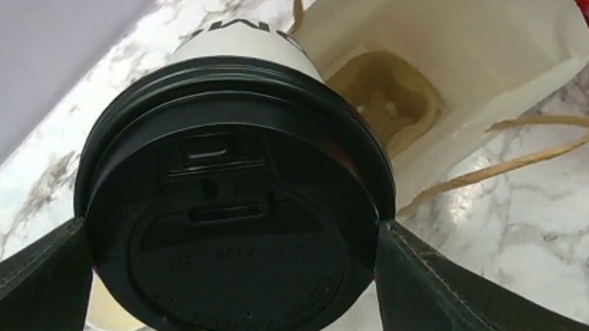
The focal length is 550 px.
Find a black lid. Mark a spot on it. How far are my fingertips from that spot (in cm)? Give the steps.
Where the fingertips would meet: at (235, 235), depth: about 14.9 cm
Black lid: at (234, 237), depth: about 13.9 cm
Forward = object depth - fingertip depth = 13.9 - 14.9 = -1.0 cm
Right of the fingertips: about 0.0 cm
Down from the fingertips: about -0.1 cm
Straight-line distance = sqrt(forward^2 + right^2 + down^2) = sqrt((-1.0)^2 + 0.0^2 + (-0.1)^2) = 1.0 cm
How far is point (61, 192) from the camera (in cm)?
66.5
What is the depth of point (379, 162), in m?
0.140
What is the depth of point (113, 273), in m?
0.144
